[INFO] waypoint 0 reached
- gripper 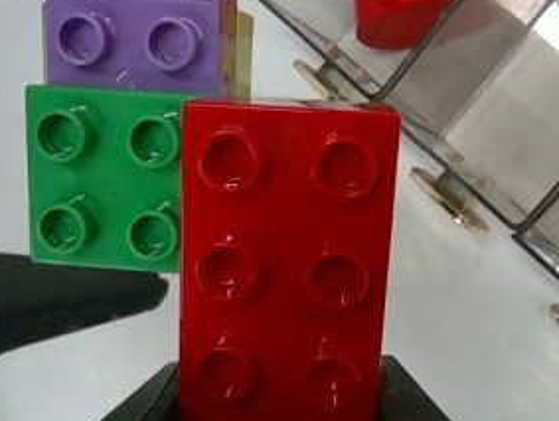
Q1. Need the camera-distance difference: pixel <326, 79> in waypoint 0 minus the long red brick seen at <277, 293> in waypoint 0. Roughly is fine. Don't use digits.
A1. Twenty-four centimetres

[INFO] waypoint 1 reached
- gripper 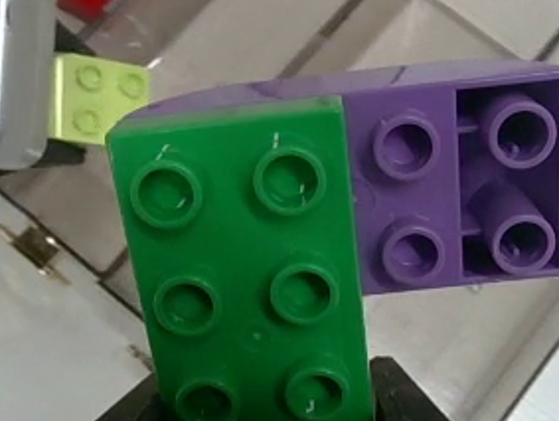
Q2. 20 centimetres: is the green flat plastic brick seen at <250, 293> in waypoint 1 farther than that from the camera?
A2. No

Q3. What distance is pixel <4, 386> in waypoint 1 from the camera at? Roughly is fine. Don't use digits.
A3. Thirty-six centimetres

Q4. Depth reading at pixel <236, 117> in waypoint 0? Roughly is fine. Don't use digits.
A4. Twelve centimetres

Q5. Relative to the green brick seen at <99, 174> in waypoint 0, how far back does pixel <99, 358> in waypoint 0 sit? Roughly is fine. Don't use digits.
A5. Thirty-two centimetres

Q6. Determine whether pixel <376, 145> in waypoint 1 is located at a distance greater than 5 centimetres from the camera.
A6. Yes

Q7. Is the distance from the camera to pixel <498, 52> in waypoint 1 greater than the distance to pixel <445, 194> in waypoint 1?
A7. Yes

